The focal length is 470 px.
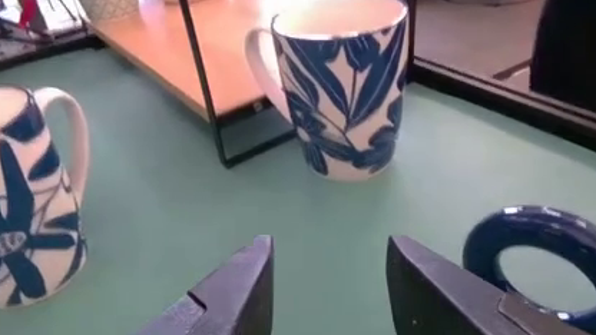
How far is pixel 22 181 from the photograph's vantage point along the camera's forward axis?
23.2 centimetres

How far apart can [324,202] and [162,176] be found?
136mm

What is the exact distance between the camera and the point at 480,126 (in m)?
0.38

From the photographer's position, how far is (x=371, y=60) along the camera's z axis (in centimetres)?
26.8

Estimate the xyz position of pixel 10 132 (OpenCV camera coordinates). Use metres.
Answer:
(-0.137, -0.017, 0.221)

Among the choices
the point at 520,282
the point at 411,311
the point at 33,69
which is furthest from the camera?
the point at 33,69

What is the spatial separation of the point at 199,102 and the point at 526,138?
0.824 feet

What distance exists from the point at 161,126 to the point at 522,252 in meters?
0.33

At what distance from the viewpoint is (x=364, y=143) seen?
305mm

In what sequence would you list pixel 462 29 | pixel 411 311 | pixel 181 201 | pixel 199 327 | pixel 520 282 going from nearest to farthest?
1. pixel 199 327
2. pixel 411 311
3. pixel 520 282
4. pixel 181 201
5. pixel 462 29

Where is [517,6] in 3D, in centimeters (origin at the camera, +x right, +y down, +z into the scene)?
(147.0, -107.6, 313.4)

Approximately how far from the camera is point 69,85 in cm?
56.9

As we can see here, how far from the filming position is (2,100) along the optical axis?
260mm

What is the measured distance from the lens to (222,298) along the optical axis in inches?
2.84

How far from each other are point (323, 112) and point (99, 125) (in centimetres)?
27.6

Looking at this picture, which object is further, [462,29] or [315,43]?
[462,29]

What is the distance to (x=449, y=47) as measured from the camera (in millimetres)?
2689

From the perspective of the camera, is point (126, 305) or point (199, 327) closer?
point (199, 327)

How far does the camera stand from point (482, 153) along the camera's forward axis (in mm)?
343

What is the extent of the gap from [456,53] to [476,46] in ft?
0.51

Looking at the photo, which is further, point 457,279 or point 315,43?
point 315,43

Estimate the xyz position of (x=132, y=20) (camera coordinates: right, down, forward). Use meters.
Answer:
(-0.207, -0.183, 0.588)

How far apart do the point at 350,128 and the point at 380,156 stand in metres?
0.04
